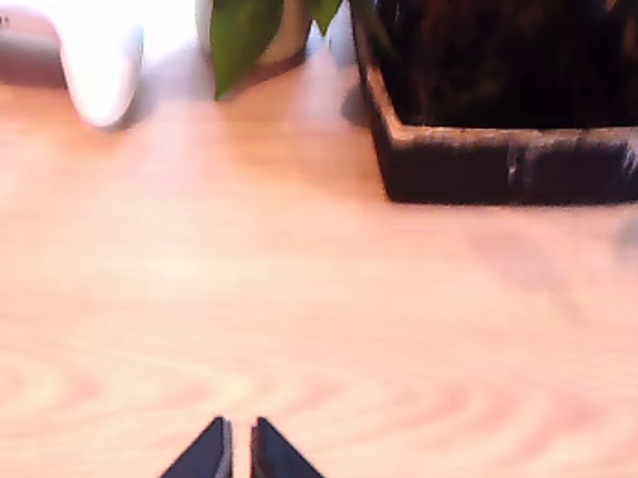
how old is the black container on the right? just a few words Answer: can't tell from a photo
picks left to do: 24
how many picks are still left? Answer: there are 24 picks left to do.
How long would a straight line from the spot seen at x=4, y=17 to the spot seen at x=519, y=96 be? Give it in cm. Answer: 25.9 cm
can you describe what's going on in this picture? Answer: it's a blurry, bright view of a light surface with a wavy grain, mostly empty in the middle. a dark open container sits at the top right, with green leaves beside it and a rounded white object at the top left. the tips of a dark gripper poke in at the bottom.
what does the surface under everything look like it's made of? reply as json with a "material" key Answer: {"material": "wood"}
